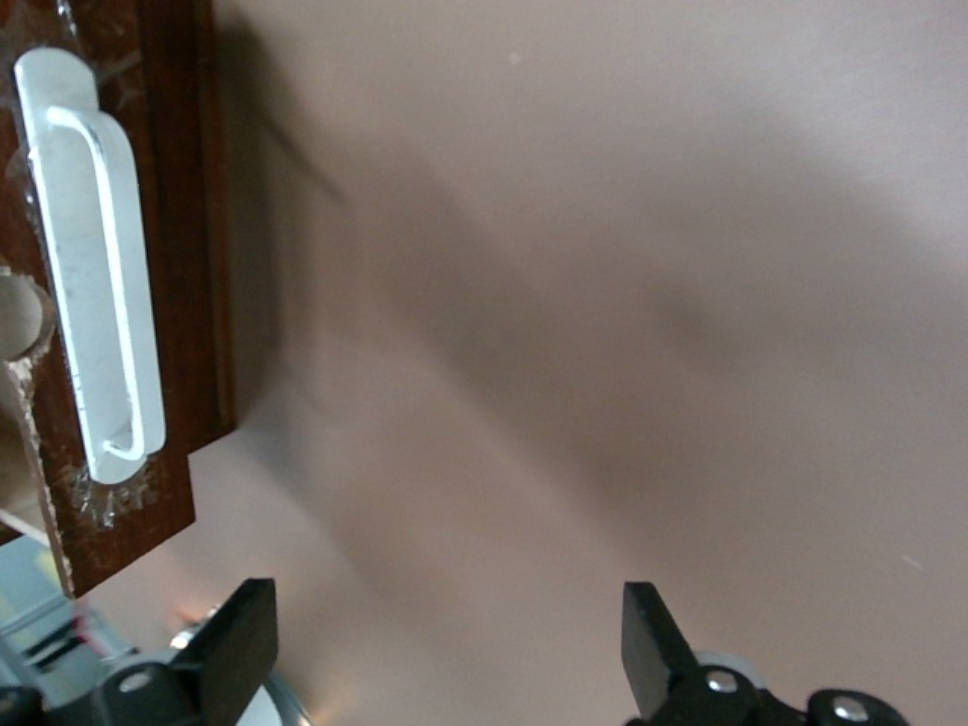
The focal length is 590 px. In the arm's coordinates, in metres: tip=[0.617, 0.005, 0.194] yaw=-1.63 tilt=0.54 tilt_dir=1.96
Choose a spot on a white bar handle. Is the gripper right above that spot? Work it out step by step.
White bar handle: at (94, 257)
Where the gripper would land: (618, 361)
Offset right in the picture ~ -0.238 m
Offset up in the picture ~ 0.053 m
Picture right, in the arm's axes = (cos(yaw), sin(yaw)) = (cos(-1.63), sin(-1.63)) = (-0.059, -0.998)
Picture up, in the arm's axes = (-sin(yaw), cos(yaw)) = (0.998, -0.059)
Move = offset right * picture right + offset up * picture up = -0.238 * (-0.059, -0.998) + 0.053 * (0.998, -0.059) = (0.067, 0.234) m
Target = tip + move = (0.617, 0.005) + (0.067, 0.234) = (0.684, 0.239) m
Distance to move = sqrt(0.067**2 + 0.234**2) = 0.243 m
Lined up (within 0.02 m)? 0.243 >= 0.02, so no
